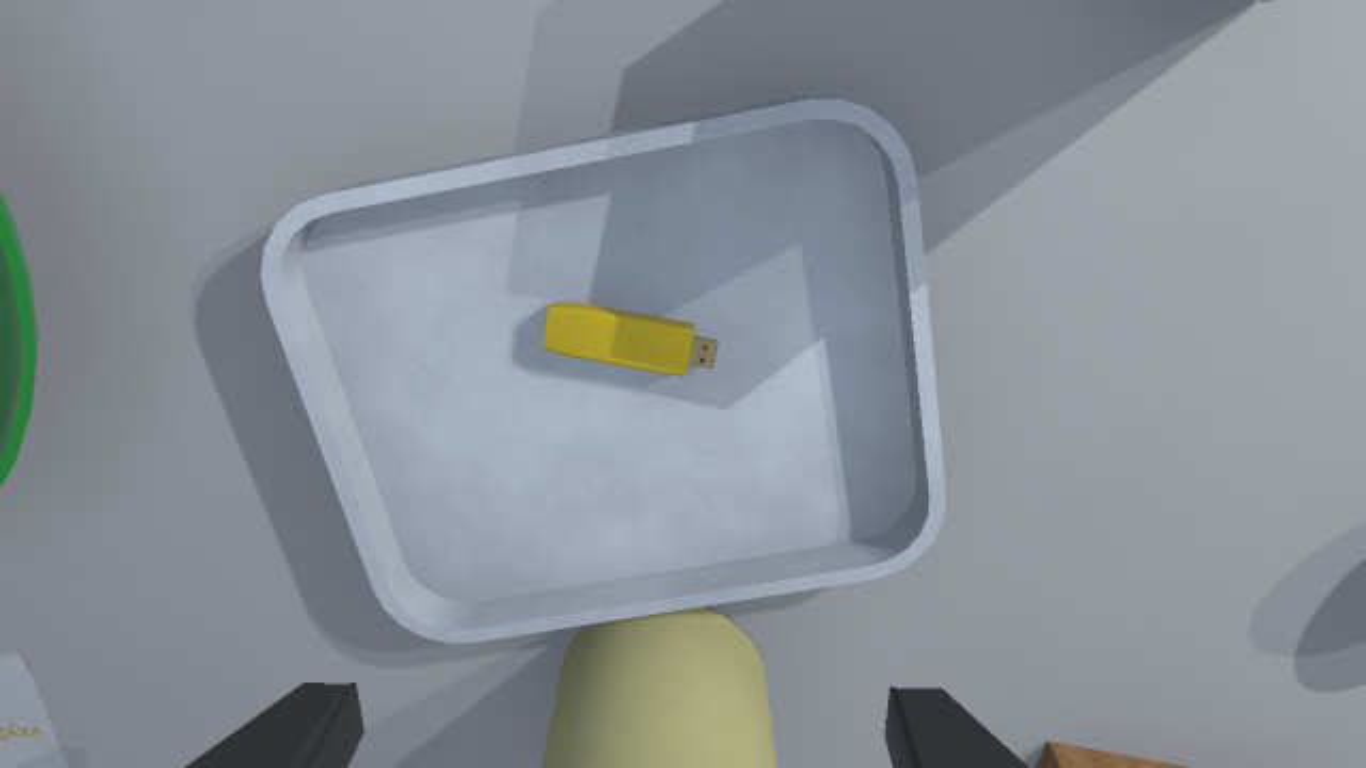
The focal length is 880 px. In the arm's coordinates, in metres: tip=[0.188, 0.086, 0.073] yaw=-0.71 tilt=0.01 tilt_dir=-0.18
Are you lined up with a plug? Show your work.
Plug: pixel (626, 338)
Where the gripper would land: (652, 388)
Offset right in the picture ~ -0.006 m
Offset up in the picture ~ 0.017 m
Picture right, in the arm's axes = (cos(yaw), sin(yaw)) = (cos(-0.71), sin(-0.71)) = (0.758, -0.652)
Picture up, in the arm's axes = (-sin(yaw), cos(yaw)) = (0.652, 0.758)
Move = offset right * picture right + offset up * picture up = -0.006 * (0.758, -0.652) + 0.017 * (0.652, 0.758) = (0.007, 0.017) m
Target = tip + move = (0.188, 0.086) + (0.007, 0.017) = (0.195, 0.103) m
Length of the move = sqrt(0.007**2 + 0.017**2) = 0.018 m
Lined up (within 0.02 m)? 0.018 < 0.02, so yes
